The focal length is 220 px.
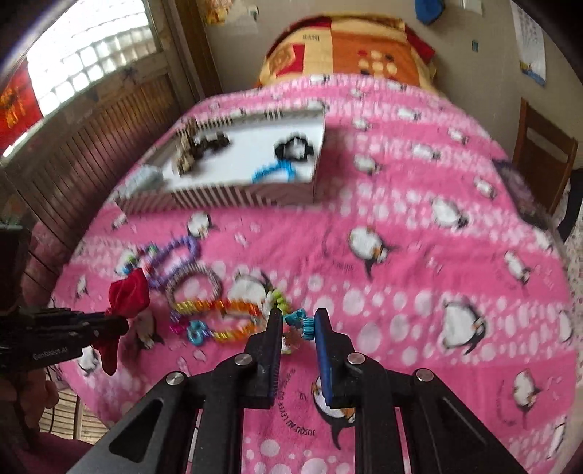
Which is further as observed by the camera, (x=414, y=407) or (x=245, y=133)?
(x=245, y=133)

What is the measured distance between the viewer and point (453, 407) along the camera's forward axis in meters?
0.042

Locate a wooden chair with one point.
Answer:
(543, 157)

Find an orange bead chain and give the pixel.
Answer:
(220, 306)

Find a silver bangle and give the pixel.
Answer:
(195, 283)

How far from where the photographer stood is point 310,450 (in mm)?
114

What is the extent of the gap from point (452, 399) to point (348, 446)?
0.110 meters

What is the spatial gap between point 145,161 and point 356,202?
38.2 cm

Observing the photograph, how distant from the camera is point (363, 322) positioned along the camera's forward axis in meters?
0.164

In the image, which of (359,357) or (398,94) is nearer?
(359,357)

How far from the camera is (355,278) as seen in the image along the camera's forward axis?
0.612ft

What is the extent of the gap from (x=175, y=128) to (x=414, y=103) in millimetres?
591

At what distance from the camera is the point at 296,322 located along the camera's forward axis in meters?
0.126

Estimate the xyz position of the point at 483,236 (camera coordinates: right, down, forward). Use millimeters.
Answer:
(217, -25, 188)

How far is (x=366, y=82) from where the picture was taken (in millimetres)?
401

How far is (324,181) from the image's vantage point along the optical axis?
10.37 inches

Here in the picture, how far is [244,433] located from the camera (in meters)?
0.125

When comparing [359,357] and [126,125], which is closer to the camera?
[359,357]

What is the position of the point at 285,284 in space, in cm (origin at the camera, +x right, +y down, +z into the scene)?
(-0.6, 2.3, 19.3)

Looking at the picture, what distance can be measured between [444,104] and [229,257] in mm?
587
